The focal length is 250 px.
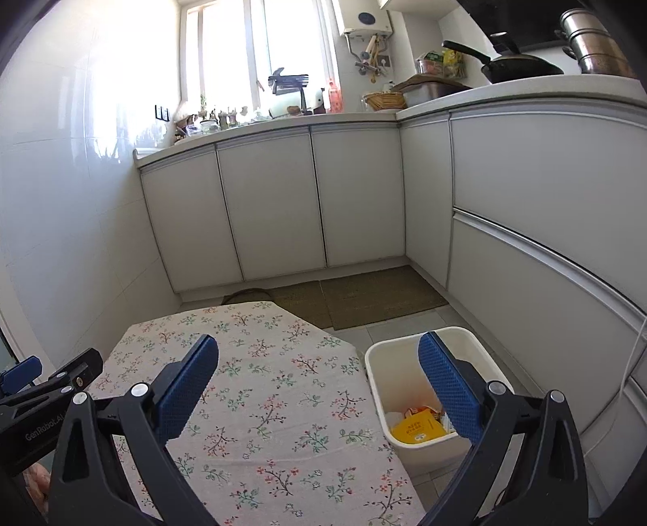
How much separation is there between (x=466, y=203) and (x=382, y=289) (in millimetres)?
555

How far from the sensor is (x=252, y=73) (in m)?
1.269

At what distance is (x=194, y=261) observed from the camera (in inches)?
42.57

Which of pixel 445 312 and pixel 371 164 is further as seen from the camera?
pixel 371 164

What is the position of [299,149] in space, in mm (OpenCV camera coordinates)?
(-78, -486, 948)

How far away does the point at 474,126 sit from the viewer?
50.6cm

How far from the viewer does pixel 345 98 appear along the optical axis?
133.7 cm

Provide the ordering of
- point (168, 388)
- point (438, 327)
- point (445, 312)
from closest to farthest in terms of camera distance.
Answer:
point (168, 388), point (438, 327), point (445, 312)

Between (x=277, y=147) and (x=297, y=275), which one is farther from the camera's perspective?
(x=297, y=275)

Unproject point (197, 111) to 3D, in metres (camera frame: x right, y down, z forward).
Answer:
(-0.821, -1.058, 1.300)

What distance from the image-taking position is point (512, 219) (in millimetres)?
470

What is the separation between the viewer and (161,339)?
0.496 metres

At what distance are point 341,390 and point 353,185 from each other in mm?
881

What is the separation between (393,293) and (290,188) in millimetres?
629

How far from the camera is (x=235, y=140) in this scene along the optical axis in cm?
89.4

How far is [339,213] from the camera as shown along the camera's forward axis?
1.080m

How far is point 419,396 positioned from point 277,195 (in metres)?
0.899

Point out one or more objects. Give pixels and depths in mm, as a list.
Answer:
- tablecloth [259, 364]: 430 mm
- yellow packet [416, 430]: 365 mm
- brown mat [364, 295]: 1071 mm
- white plastic bin [477, 344]: 382 mm
